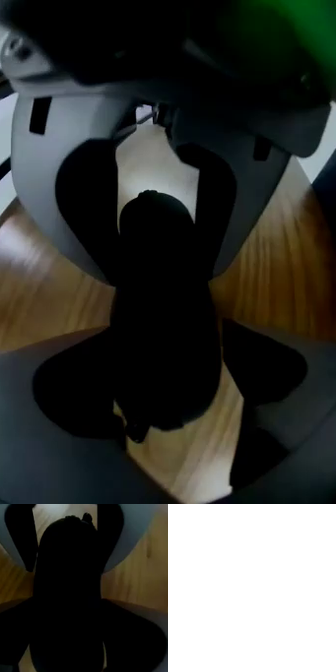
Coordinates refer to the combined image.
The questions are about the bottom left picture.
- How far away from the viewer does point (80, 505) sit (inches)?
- The depth is 6.7 inches.
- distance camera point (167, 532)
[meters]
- 0.188 meters from the camera.
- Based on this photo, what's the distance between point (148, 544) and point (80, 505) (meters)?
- Approximately 0.142 meters.
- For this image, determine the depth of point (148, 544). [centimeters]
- Close to 17.6 centimeters.
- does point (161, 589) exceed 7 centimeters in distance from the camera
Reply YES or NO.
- YES
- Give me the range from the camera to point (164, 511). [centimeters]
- Its depth is about 19.8 centimeters.
